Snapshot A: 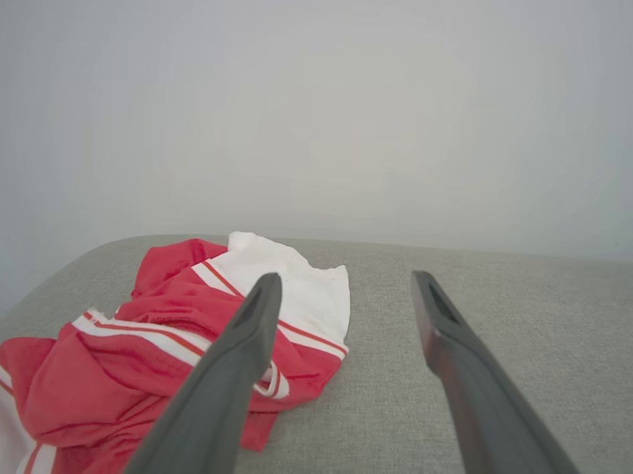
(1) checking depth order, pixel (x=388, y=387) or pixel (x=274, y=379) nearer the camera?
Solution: pixel (x=274, y=379)
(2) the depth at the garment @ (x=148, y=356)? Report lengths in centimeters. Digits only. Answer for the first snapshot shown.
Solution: 18.8
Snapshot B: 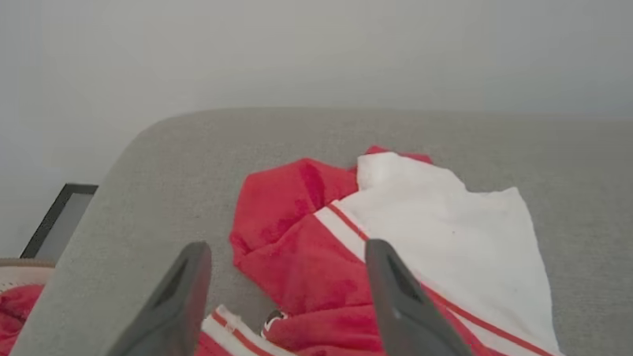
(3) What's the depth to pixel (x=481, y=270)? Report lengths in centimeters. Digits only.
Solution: 24.4
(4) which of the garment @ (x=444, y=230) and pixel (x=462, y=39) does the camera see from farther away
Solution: pixel (x=462, y=39)
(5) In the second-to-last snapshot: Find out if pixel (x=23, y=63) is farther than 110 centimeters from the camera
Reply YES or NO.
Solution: NO.
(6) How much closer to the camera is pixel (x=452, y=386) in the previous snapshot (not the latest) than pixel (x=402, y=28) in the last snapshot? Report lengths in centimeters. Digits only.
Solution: 35.9
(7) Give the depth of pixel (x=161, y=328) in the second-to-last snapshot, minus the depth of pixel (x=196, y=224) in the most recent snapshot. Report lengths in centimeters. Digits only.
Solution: -9.6
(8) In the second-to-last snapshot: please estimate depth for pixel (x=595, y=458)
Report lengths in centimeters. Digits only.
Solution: 18.5
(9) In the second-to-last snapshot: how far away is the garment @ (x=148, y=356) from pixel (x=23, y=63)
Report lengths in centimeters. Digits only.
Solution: 54.9
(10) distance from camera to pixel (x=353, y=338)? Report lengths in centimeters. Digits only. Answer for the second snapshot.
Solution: 16.4
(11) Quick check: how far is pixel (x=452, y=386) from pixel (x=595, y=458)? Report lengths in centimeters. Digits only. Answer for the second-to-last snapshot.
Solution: 21.8
